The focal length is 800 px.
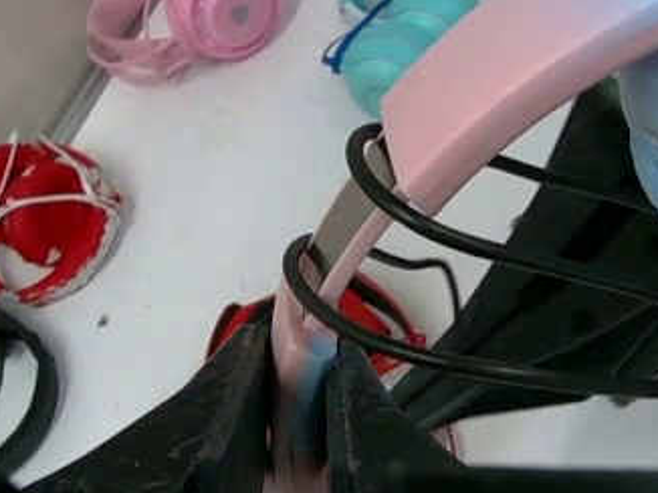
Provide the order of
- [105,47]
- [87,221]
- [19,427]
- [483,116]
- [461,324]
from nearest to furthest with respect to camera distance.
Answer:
[483,116], [461,324], [19,427], [87,221], [105,47]

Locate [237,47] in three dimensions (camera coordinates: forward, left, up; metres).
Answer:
(0.750, 0.086, 0.187)

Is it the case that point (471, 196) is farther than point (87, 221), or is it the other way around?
point (87, 221)

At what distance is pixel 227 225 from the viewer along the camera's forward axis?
27.32 inches

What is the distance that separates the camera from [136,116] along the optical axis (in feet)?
2.58

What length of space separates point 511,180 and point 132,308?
336mm

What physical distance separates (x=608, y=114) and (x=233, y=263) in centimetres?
48.8

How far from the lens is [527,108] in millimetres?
96

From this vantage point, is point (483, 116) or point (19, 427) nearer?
point (483, 116)

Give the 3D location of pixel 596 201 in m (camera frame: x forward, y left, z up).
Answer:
(0.218, -0.074, 0.012)

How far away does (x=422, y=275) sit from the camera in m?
0.62

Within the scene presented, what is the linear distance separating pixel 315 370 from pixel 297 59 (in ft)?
2.19

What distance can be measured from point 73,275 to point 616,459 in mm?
459

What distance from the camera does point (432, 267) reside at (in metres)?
0.62

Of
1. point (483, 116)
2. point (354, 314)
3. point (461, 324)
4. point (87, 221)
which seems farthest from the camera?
point (87, 221)

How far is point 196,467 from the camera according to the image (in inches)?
3.33

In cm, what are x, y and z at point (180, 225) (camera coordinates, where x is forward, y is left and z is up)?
(70.8, 13.2, 1.9)

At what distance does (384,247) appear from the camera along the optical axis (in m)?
0.64

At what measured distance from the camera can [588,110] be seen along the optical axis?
220mm

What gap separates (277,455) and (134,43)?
0.70 metres

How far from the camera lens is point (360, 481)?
78mm

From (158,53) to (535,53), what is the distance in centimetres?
70.5

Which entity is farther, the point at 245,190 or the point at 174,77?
the point at 174,77
